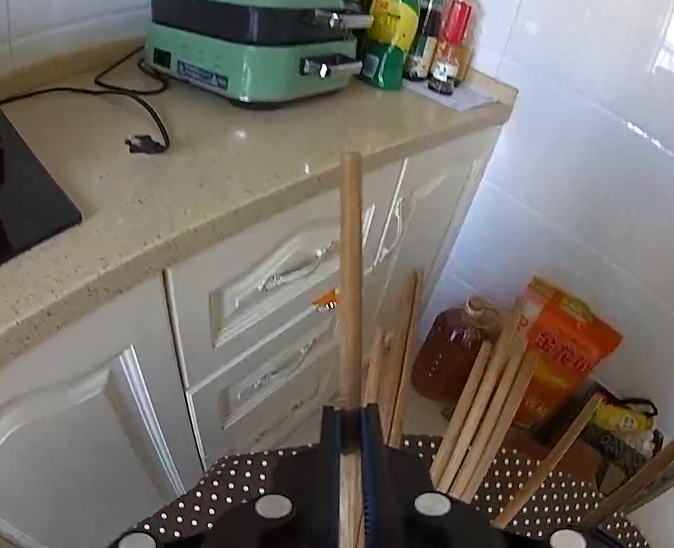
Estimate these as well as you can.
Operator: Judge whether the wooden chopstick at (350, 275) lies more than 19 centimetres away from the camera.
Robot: No.
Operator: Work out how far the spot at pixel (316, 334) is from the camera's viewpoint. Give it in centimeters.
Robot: 79.0 centimetres.
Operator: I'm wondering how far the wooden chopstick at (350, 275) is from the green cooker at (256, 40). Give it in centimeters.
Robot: 50.4 centimetres.
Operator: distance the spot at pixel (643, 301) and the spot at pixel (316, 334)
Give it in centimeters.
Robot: 78.2 centimetres.
